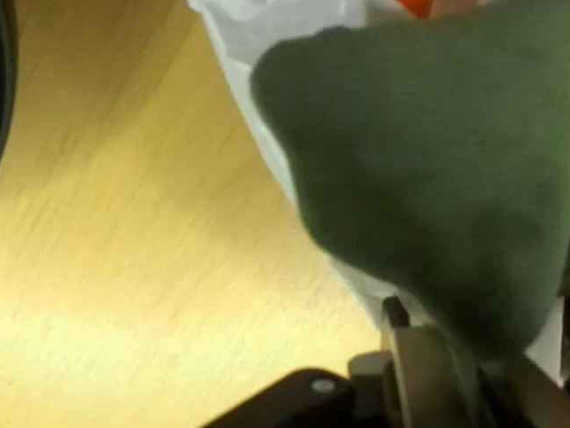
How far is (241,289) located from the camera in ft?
1.017

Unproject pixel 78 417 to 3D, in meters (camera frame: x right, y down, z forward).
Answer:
(-0.113, 0.112, 0.353)

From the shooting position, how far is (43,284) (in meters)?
0.295

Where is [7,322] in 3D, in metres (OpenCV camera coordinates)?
(-0.131, 0.052, 0.306)

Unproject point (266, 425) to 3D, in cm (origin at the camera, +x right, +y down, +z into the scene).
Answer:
(-0.3, 3.4, 10.3)

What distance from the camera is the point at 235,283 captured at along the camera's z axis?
0.307 meters

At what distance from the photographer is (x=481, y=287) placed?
123mm

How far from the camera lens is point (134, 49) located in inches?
9.30

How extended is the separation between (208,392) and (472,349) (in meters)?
0.251

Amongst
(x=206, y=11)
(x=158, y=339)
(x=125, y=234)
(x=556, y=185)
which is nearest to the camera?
(x=556, y=185)

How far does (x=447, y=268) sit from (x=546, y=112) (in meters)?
0.034

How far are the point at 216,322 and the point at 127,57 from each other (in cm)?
14.0

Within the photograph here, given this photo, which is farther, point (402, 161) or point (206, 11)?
point (206, 11)

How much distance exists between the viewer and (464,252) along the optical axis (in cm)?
12.3

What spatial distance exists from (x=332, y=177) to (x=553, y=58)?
4.6 centimetres

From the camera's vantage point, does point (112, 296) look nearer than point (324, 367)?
Yes

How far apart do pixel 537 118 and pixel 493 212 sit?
0.019m

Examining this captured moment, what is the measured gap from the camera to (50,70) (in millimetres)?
238

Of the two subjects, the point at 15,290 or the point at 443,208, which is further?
the point at 15,290

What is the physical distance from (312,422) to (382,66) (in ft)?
0.218

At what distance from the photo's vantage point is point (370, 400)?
0.401ft

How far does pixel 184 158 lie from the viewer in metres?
0.264

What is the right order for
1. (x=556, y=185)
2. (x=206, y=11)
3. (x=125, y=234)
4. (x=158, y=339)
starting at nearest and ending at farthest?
(x=556, y=185) → (x=206, y=11) → (x=125, y=234) → (x=158, y=339)
